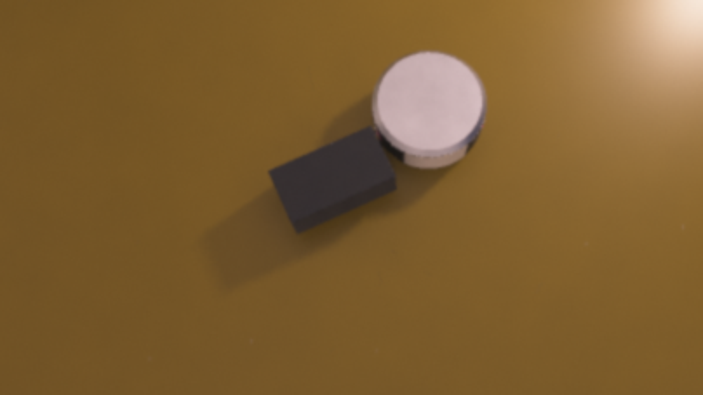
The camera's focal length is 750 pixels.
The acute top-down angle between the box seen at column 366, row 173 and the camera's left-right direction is 24 deg.
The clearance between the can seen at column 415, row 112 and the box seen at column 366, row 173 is 0.5 cm.
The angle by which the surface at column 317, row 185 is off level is 0 deg.
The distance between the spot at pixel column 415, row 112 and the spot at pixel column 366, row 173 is 5.8 cm.
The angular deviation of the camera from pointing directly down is 16 deg.
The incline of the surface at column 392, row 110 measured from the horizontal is 0 deg.
